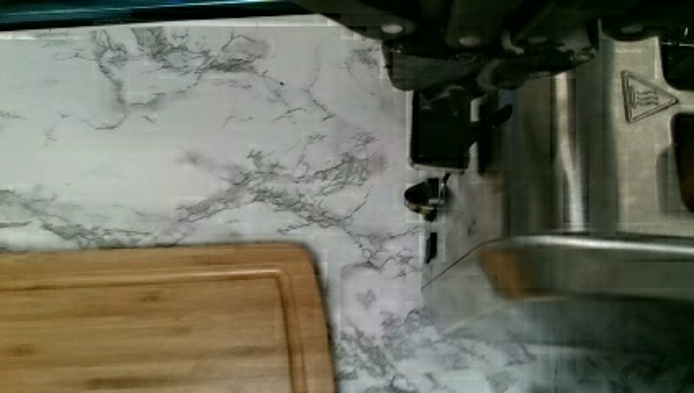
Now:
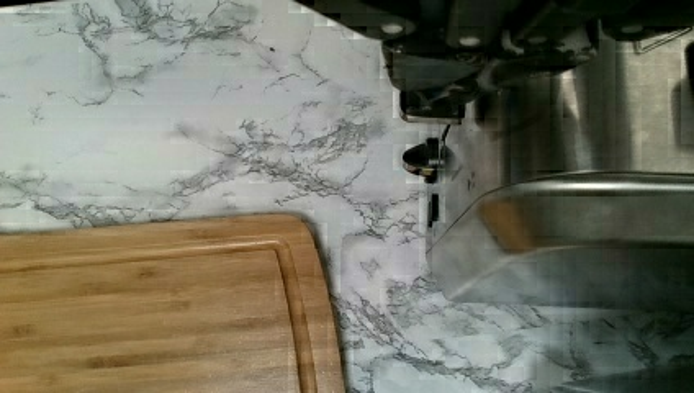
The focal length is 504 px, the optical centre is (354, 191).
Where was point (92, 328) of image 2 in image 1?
[94, 349]
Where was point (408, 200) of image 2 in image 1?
[406, 234]
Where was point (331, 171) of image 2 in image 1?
[333, 203]
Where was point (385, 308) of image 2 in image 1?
[379, 340]
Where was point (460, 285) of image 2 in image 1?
[454, 323]
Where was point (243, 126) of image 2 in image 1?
[250, 156]
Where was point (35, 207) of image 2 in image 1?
[43, 226]
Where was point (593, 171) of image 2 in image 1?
[585, 229]
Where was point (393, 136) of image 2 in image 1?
[394, 172]
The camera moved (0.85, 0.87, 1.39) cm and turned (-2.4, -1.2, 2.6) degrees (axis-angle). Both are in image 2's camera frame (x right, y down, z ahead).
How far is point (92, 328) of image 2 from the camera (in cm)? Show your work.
In image 1: (94, 349)
Lens distortion: small
Without the rotation = (94, 349) rotated by (2.4, 1.2, -2.6) degrees = (117, 336)
Parallax in x = 117 - 92 = 25 px
Pixels from centre = 117 - 354 = -237 px
Depth = (focal length * move right - pixels from centre * move ahead) / parallax = (504 * 0.85 - (-237) * 1.39) / 25 = (428.4 - (-329.43)) / 25 = 757.83 / 25 = 30.3 cm
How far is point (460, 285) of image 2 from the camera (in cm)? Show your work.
In image 1: (454, 323)
Lens distortion: small
Without the rotation = (454, 323) rotated by (2.4, 1.2, -2.6) degrees = (469, 296)
Parallax in y = 296 - 285 = 11 px
Pixels from centre = 296 - 191 = 105 px
Depth = (focal length * move down - pixels from centre * move ahead) / parallax = (504 * 0.87 - 105 * 1.39) / 11 = (438.48 - 145.95) / 11 = 292.53 / 11 = 26.6 cm
